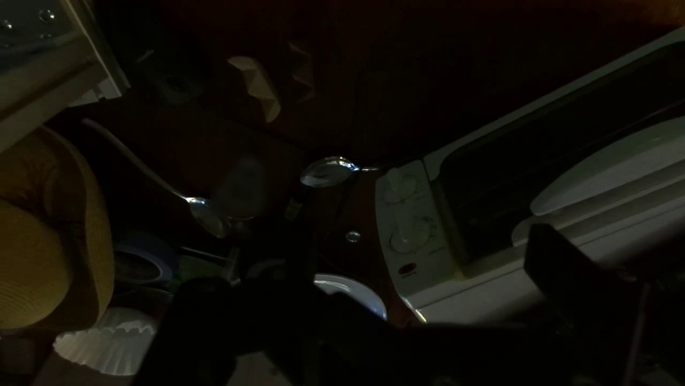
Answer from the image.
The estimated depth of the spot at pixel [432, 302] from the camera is 32.3 centimetres.
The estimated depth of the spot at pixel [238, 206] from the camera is 45.9 centimetres.
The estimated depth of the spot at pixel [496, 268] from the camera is 30.2 centimetres.
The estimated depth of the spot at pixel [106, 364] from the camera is 60.7 centimetres.
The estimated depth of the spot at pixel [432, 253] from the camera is 33.4 centimetres.
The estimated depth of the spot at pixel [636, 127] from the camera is 33.1 centimetres.
